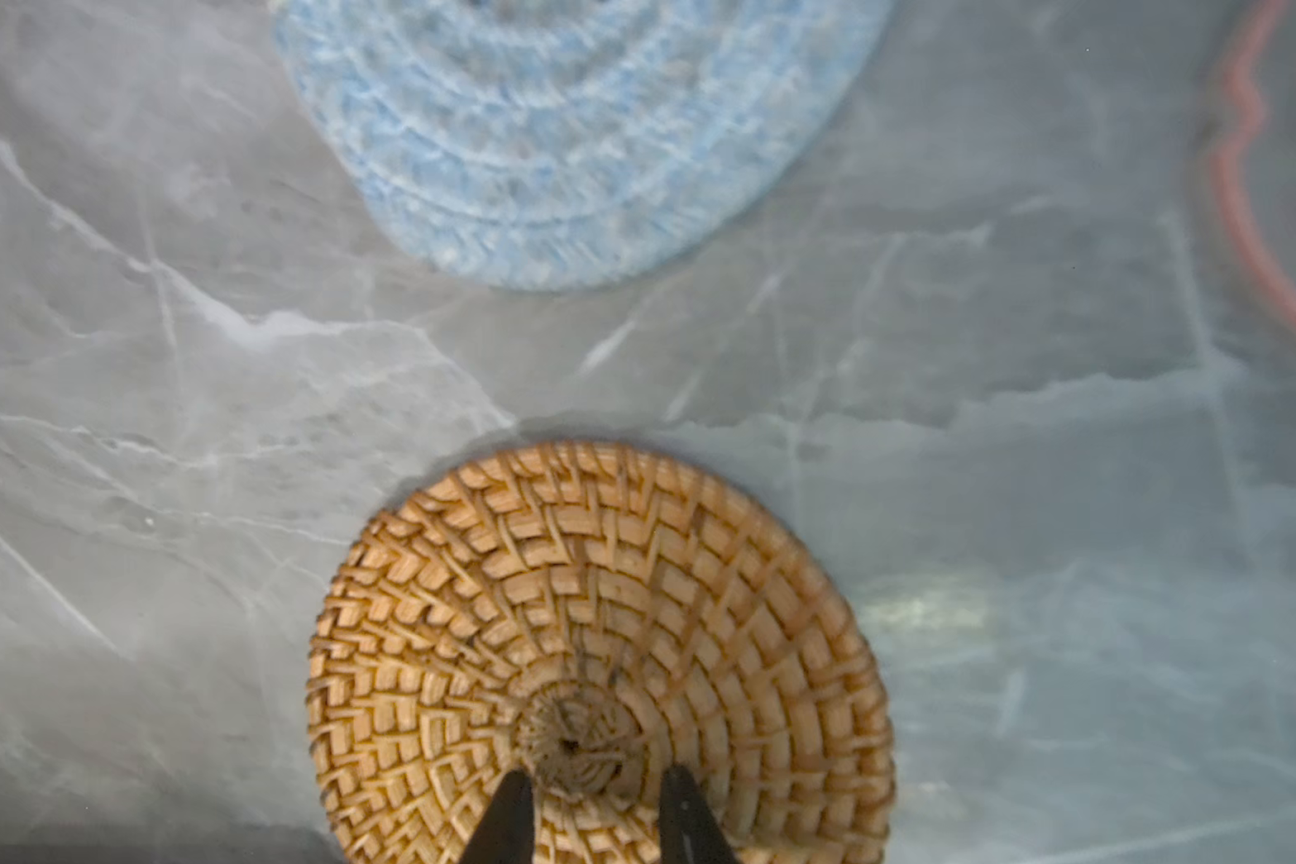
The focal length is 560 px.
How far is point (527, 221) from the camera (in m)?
0.09
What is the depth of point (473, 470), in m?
0.10
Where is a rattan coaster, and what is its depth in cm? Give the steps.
Pixel: (595, 601)
Edge pixels: (308, 716), (888, 716)
Apparent size = 888 − 308 = 580 px
Physical size ≈ 10.6 cm
Distance from the camera = focal length × physical size / apparent size = 560 × 10.6 / 580 = 10.2 cm
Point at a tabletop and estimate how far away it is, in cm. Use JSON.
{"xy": [78, 432], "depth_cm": 12.1}
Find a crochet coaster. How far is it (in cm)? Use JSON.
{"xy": [574, 130], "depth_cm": 8.9}
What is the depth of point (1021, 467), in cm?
8.5
